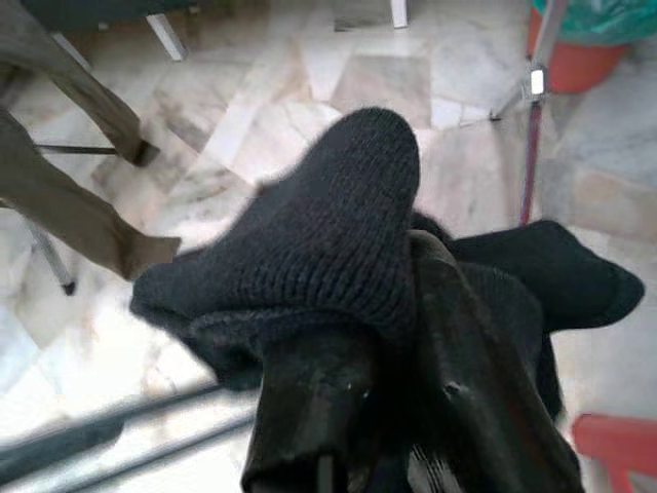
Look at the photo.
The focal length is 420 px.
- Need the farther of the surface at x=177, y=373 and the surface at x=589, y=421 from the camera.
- the surface at x=177, y=373
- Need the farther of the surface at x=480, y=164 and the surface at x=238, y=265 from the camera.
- the surface at x=480, y=164
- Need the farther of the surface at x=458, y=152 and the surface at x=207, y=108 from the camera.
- the surface at x=207, y=108
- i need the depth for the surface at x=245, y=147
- 1165mm
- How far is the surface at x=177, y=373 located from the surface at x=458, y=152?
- 824mm
